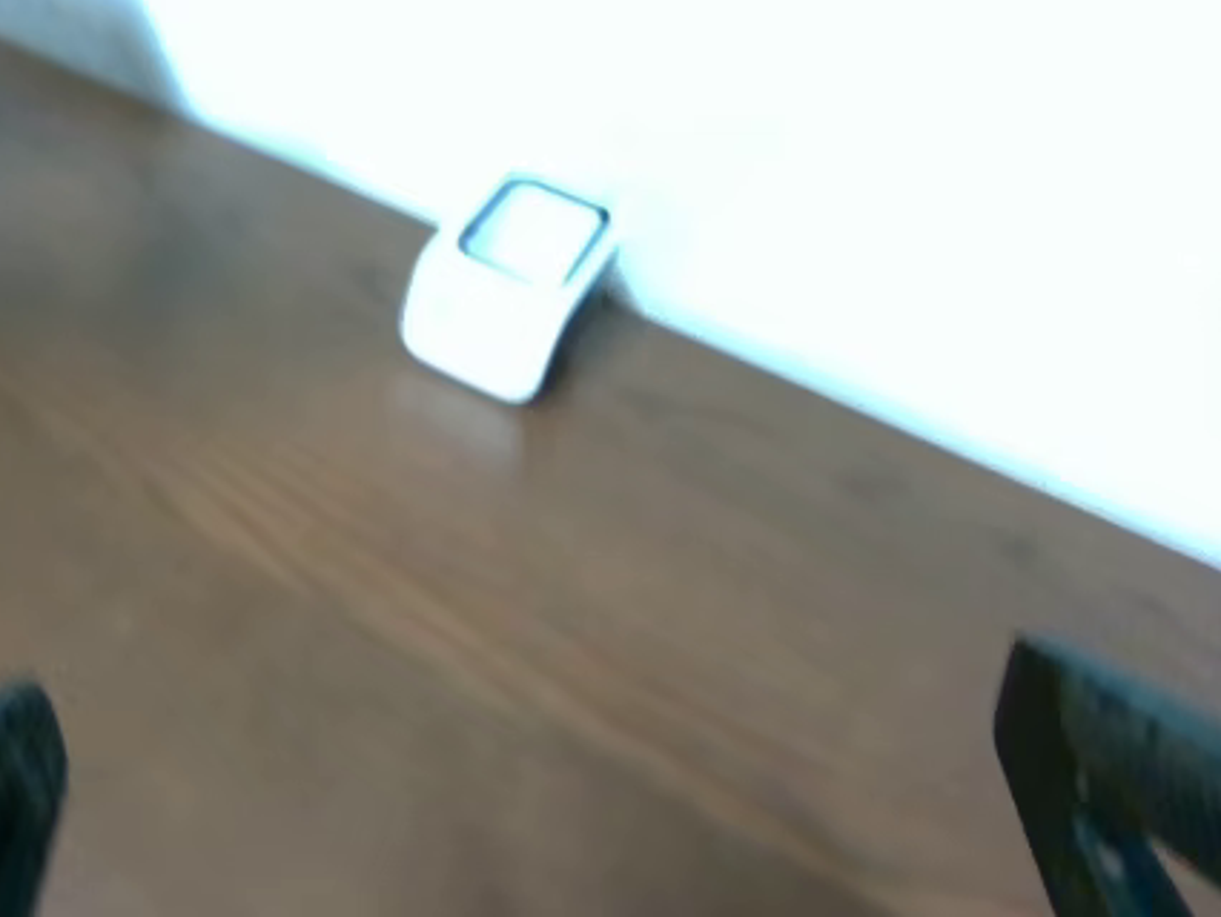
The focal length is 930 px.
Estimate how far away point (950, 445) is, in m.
0.597
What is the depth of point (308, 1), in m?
0.672
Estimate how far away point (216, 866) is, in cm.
28.8
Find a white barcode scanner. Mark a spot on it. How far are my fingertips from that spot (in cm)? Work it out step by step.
Where the fingertips would meet: pixel (500, 739), depth ≈ 9.5 cm
White barcode scanner: pixel (505, 276), depth ≈ 51.0 cm
Forward = object depth - fingertip depth = 51.0 - 9.5 = 41.5 cm
Right of the fingertips ≈ 0.2 cm
Down from the fingertips ≈ -10.1 cm
Straight-line distance = sqrt(forward^2 + right^2 + down^2) = sqrt(41.5^2 + 0.2^2 + (-10.1)^2) = 42.7 cm
